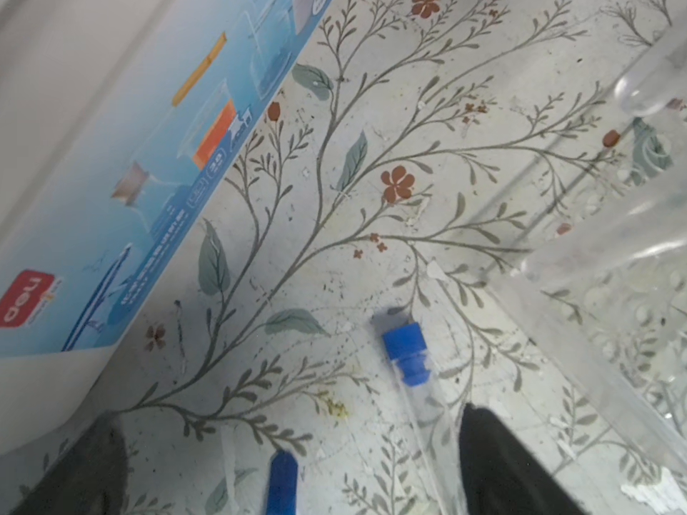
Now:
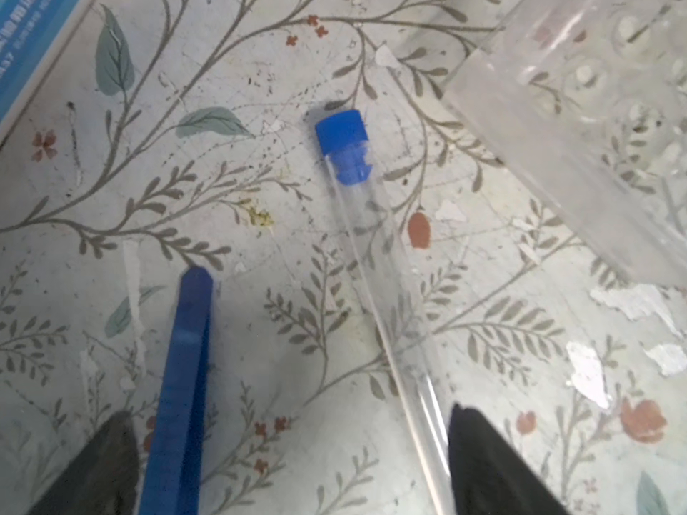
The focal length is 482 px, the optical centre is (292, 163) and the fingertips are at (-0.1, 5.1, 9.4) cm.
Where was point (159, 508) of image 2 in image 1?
out of view
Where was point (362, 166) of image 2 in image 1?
[424, 371]
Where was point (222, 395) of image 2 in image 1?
out of view
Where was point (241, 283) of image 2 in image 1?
[321, 468]
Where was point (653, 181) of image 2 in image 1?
[663, 388]
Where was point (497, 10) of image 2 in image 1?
[523, 234]
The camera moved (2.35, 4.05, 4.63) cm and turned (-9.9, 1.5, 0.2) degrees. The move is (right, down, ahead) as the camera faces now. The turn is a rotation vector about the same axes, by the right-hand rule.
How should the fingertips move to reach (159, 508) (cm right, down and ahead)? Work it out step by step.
In image 1: out of view, so can't triangulate
Estimated depth ≈ 13.3 cm
Right of the camera ≈ -3.7 cm
Down from the camera ≈ 8.9 cm
From the fingertips = (right, down, depth) - fingertips = (-3.7, 8.9, 13.3) - (-0.1, 5.1, 9.4) = (-3.6, 3.8, 3.9) cm
Between the fingers? no
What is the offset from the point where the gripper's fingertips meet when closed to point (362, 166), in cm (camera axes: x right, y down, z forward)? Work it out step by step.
In image 1: (424, 371)
Lens distortion: small, but non-square pixels can throw off triangulation
Estimated depth ≈ 14.9 cm
Right of the camera = (x - centre x) × depth / focal length = (362 - 292) × 14.9 / 482 = 2.2 cm
Down from the camera = (y - centre y) × depth / focal length = (166 - 163) × 14.9 / 482 = 0.1 cm
From the fingertips = (right, down, depth) - fingertips = (2.2, 0.1, 14.9) - (-0.1, 5.1, 9.4) = (2.3, -5.0, 5.5) cm
Between the fingers? no
